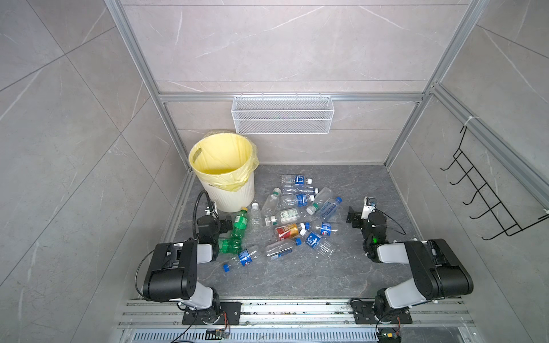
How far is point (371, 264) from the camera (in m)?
0.87
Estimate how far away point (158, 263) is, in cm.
47.1
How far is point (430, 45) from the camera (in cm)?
80.0
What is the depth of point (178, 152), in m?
1.16
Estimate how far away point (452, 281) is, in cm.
44.7
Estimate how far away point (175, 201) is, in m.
1.13
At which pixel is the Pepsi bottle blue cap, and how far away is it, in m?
(245, 257), 0.827 m
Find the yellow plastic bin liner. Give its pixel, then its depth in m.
(227, 160), 1.033 m
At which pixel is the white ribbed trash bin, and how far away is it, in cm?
(222, 199), 92.5 cm
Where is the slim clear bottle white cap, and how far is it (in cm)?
(257, 226), 97.3 cm
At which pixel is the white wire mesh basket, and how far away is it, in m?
(298, 120), 0.952 m
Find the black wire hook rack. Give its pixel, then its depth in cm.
(510, 227), 59.1 cm
